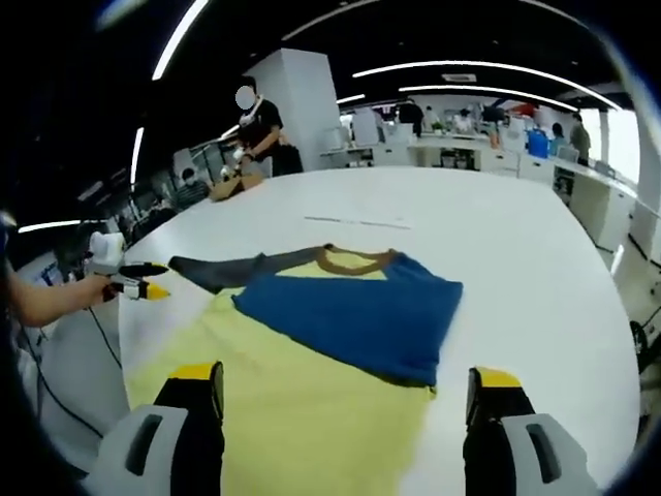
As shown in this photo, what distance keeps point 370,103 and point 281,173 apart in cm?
477.4

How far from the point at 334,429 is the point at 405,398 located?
0.211 feet

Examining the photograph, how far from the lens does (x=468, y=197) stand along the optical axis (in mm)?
504

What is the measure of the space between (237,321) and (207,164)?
239.21 inches

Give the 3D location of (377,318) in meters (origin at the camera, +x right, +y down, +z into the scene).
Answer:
(0.040, 0.059, 0.236)

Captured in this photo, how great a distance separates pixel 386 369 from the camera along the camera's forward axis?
18.3cm

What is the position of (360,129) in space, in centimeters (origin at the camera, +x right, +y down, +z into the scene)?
(22.9, -156.9, 218.6)

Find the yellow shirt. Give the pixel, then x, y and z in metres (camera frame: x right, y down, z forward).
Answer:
(310, 398), at (-0.027, 0.116, 0.165)

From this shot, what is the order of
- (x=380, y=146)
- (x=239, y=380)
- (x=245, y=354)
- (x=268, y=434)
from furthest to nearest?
1. (x=380, y=146)
2. (x=245, y=354)
3. (x=239, y=380)
4. (x=268, y=434)

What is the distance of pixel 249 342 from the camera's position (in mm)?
230

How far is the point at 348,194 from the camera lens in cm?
66.9

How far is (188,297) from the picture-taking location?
349 millimetres

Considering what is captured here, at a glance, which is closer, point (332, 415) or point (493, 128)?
point (332, 415)

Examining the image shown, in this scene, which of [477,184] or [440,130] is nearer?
[477,184]

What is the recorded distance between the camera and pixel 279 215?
0.632 meters

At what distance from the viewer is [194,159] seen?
420.8 cm

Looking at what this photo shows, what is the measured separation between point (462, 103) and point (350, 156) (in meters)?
3.925

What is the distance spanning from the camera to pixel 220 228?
0.680 m
